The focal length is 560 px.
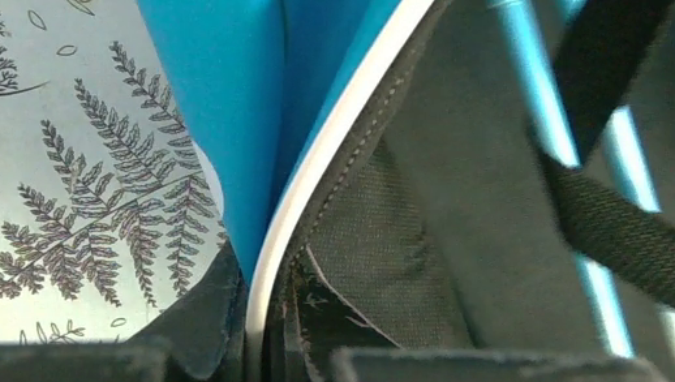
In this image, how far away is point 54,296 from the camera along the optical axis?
0.519ft

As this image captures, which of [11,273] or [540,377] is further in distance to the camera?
[11,273]

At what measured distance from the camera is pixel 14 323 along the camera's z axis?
15.0cm

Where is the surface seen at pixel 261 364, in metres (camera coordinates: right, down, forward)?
(-0.012, 0.026, 0.085)

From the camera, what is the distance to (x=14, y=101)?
15.5 centimetres

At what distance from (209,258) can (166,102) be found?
0.191 feet

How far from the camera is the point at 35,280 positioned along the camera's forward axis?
0.508 ft

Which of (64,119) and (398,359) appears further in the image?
(64,119)

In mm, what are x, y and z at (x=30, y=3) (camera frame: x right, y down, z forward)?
(-94, -58, 160)

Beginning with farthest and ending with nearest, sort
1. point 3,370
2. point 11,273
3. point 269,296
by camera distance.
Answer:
point 11,273, point 269,296, point 3,370

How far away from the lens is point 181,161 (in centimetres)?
19.6

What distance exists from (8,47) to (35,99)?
0.017 meters

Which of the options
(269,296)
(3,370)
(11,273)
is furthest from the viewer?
(11,273)

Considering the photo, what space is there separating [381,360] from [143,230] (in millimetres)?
163

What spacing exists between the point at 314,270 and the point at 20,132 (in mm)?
103

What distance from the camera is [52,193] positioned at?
0.527 feet

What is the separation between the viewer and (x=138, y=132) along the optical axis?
7.25 inches

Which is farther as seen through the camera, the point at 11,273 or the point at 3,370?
the point at 11,273

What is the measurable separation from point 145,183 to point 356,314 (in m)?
0.117

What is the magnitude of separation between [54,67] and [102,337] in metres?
0.085

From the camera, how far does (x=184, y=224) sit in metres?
0.194

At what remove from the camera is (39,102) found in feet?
0.525

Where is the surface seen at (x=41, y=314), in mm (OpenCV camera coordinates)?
(-86, 36, 155)
